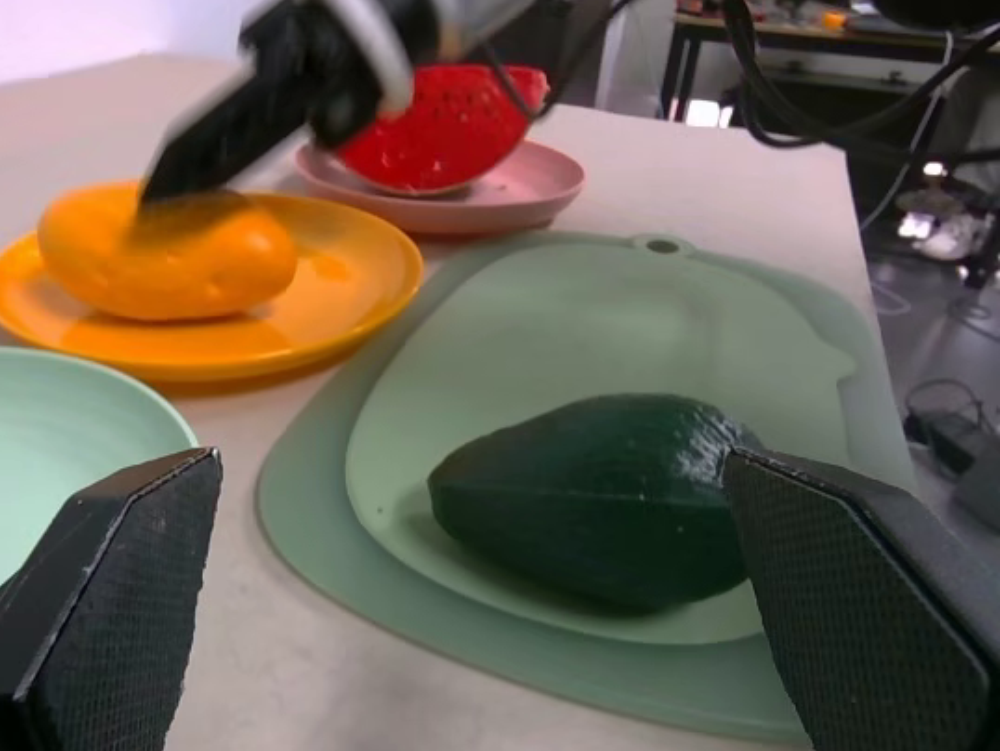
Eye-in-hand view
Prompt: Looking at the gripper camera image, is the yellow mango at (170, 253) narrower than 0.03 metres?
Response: no

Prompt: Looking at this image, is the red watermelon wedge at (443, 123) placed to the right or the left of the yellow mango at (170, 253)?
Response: right

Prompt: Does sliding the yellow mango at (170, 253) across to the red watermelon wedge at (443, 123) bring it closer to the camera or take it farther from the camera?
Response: farther

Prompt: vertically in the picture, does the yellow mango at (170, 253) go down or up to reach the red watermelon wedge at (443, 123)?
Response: up

